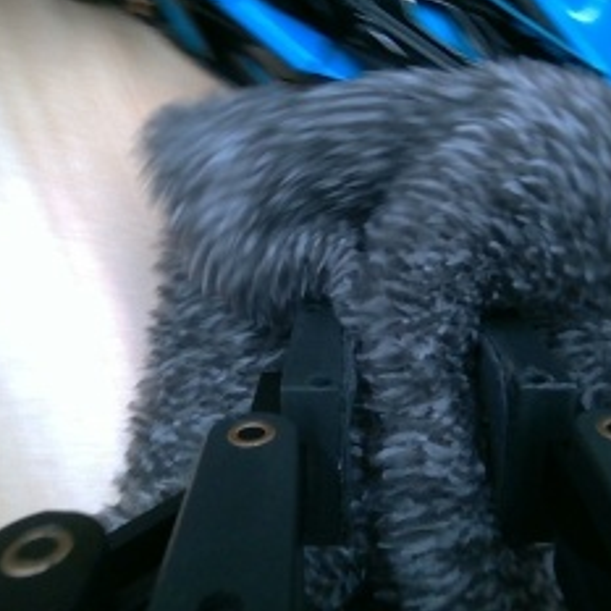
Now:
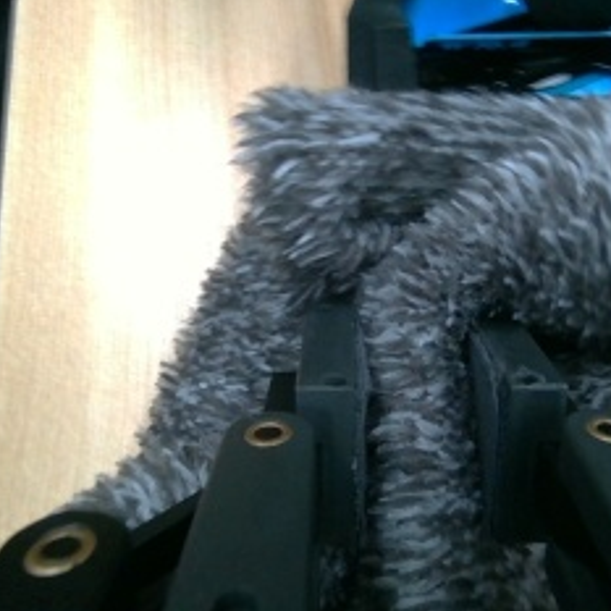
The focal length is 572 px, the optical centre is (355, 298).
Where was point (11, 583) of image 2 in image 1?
on the gripper
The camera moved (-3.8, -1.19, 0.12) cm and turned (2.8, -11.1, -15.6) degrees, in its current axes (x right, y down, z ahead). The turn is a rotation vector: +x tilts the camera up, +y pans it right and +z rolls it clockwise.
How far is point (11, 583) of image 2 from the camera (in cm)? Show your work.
Same point in image 1: it moves with the camera, so can't triangulate
Estimated depth ≈ 5.1 cm
